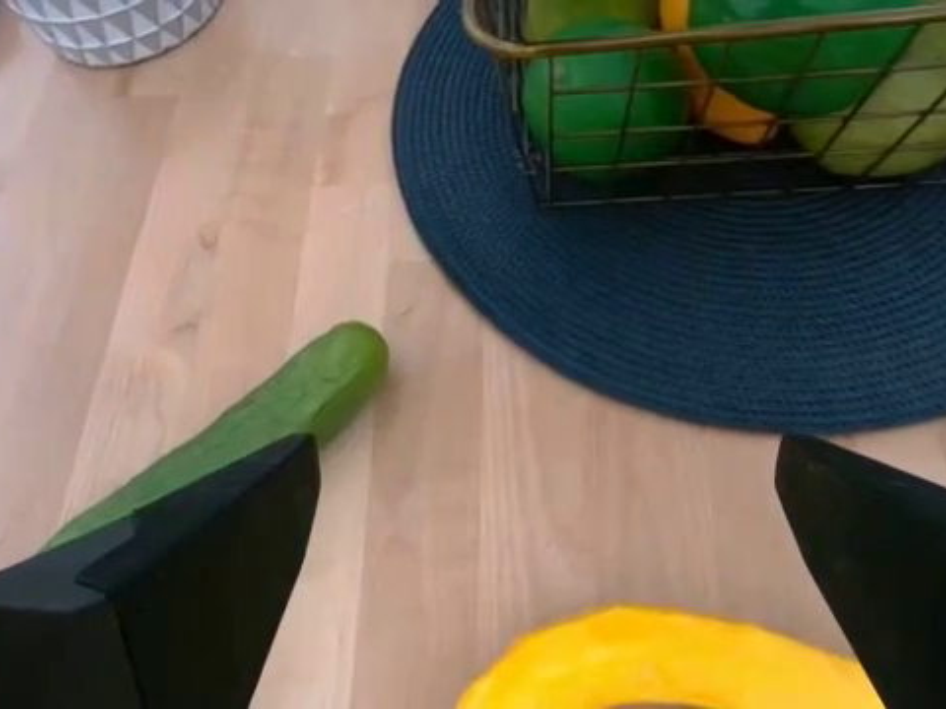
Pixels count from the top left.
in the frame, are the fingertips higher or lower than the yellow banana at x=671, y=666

higher

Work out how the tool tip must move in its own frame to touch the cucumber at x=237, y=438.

left 10.9cm, down 5.9cm, forward 12.8cm

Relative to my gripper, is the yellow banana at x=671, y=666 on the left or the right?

right

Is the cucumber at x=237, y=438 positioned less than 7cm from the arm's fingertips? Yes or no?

no

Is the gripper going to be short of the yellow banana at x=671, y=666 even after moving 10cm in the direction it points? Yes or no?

no

